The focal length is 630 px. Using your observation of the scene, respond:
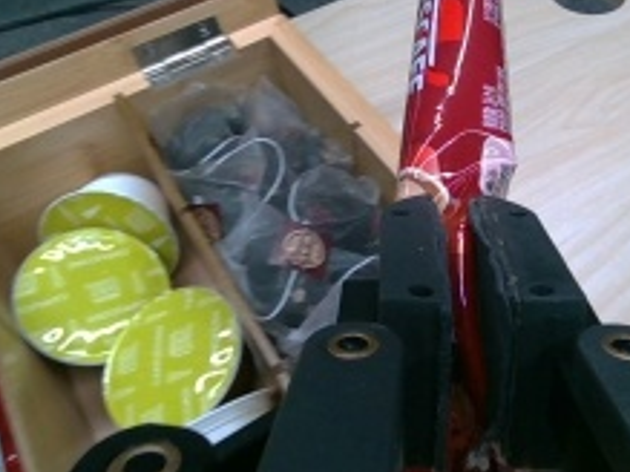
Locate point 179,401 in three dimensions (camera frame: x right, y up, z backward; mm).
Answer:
(-43, -54, -214)

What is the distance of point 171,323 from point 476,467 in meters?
0.161

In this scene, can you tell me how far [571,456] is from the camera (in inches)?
2.87

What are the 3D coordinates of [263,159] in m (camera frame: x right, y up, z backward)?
(-0.019, 0.029, -0.245)

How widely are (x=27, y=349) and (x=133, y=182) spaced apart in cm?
7.6

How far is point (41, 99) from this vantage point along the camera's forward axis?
26.2 centimetres

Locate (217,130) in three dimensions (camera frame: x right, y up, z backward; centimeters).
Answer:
(-3.9, 4.3, -26.3)

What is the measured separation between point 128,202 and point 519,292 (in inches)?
8.11

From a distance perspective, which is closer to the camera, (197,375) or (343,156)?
(197,375)

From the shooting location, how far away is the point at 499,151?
112 millimetres

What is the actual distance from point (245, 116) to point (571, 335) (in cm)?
20.6

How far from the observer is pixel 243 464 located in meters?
0.070

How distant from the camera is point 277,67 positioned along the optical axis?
0.278 meters

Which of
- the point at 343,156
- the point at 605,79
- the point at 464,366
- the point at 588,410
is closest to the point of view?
the point at 588,410

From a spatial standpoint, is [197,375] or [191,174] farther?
[191,174]

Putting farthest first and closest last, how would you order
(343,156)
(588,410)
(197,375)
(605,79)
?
1. (605,79)
2. (343,156)
3. (197,375)
4. (588,410)

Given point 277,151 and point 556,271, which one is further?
point 277,151

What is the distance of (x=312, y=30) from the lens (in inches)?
15.59

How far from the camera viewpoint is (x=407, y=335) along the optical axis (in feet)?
0.253

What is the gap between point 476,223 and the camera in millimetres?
95

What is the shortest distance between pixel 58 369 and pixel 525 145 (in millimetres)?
236

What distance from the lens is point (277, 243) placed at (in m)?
0.222

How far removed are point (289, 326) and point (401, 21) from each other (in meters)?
0.255
